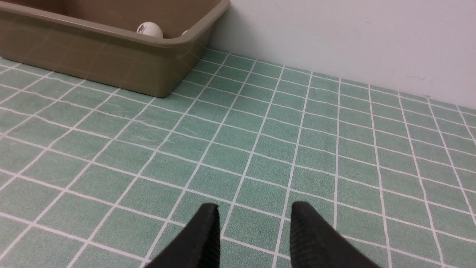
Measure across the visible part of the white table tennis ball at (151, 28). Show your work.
True span ≈ 3.4 cm
Endpoints: (139, 26), (161, 31)
Span in the image = √((161 - 139)² + (31 - 26)²) = 23 px
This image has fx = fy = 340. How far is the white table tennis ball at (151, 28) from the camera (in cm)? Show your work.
Depth = focal length · true span / span in the image = 340 · 3.4 / 23 = 50.3 cm
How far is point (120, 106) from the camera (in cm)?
41.3
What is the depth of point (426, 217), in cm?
33.6
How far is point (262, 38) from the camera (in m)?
0.57
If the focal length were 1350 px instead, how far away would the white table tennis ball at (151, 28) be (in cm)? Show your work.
Depth = focal length · true span / span in the image = 1350 · 3.4 / 23 = 199.6 cm
